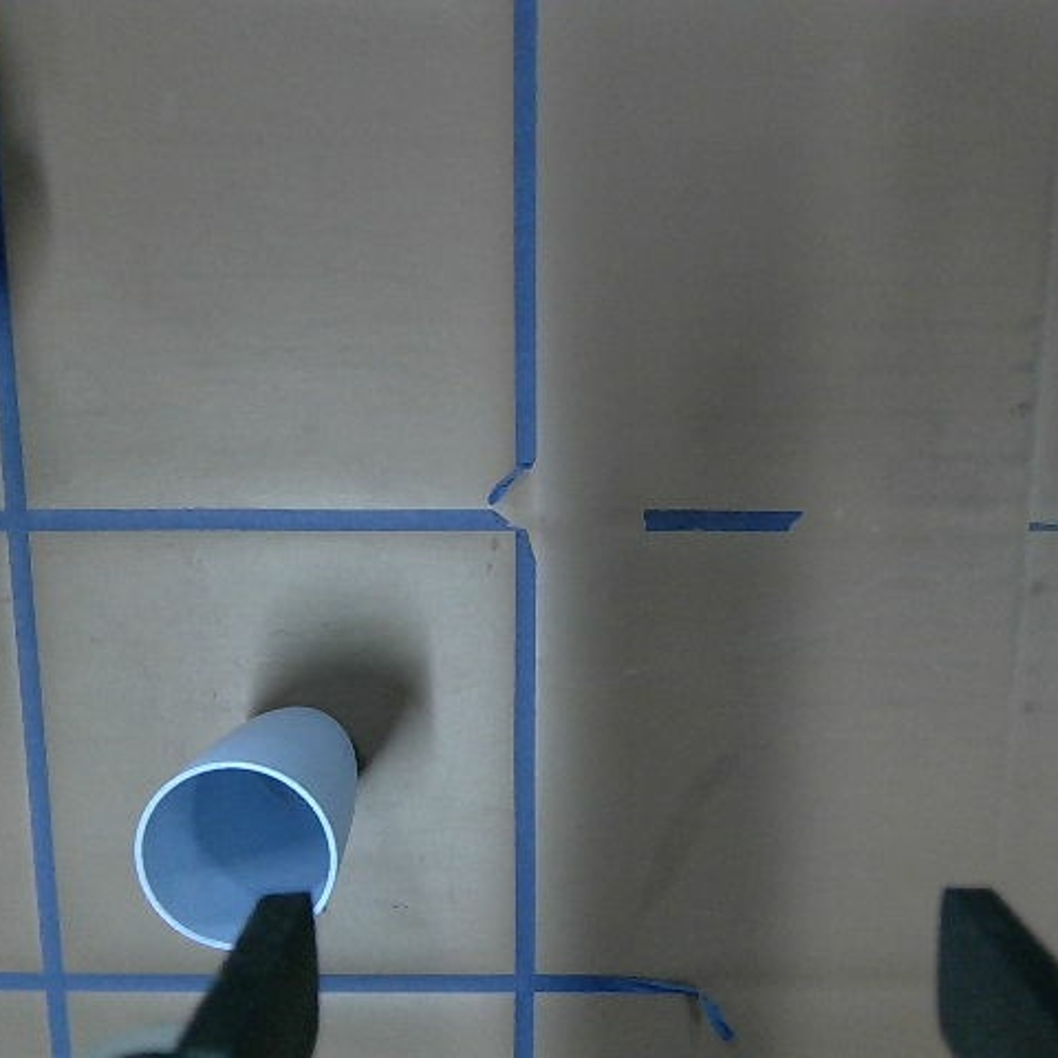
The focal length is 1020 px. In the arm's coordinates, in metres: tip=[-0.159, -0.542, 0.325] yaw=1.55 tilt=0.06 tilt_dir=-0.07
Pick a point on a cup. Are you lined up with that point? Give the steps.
Cup: at (252, 821)
Spot straight below the gripper: (583, 544)
Offset right in the picture ≈ -0.155 m
Offset up in the picture ≈ -0.126 m
Picture right, in the arm's axes = (cos(yaw), sin(yaw)) = (cos(1.55), sin(1.55)) = (0.021, 1.000)
Picture up, in the arm's axes = (-sin(yaw), cos(yaw)) = (-1.000, 0.021)
Move = offset right * picture right + offset up * picture up = -0.155 * (0.021, 1.000) + (-0.126) * (-1.000, 0.021) = (0.123, -0.158) m
New position = tip + move = (-0.159, -0.542) + (0.123, -0.158) = (-0.036, -0.700) m
Length of the move = sqrt(0.123^2 + (-0.158)^2) = 0.200 m
Lined up (within 0.02 m)? 0.200 >= 0.02, so no
